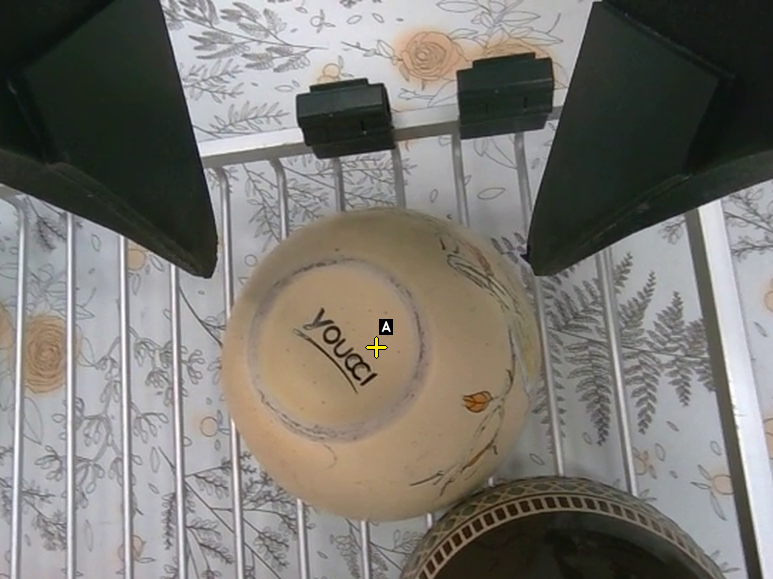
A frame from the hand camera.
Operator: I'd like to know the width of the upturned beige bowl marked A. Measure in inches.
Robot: 4 inches
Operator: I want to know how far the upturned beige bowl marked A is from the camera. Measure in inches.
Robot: 6 inches
